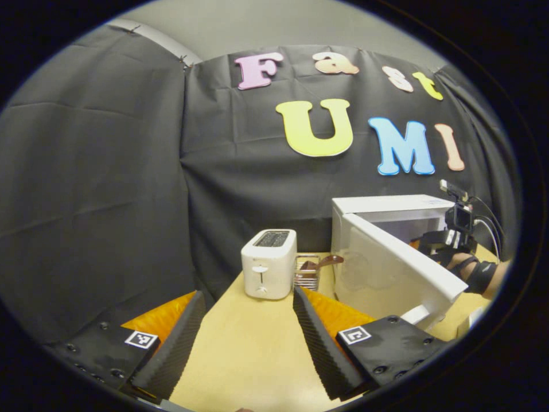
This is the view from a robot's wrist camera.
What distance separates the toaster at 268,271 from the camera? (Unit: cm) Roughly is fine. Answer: 45 centimeters or so.
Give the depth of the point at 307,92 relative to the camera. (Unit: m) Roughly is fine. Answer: Roughly 0.74 meters.
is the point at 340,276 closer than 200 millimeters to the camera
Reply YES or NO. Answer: NO.
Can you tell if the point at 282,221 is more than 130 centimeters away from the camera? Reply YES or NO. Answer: NO.
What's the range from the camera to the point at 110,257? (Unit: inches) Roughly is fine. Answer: Roughly 16 inches from the viewpoint.
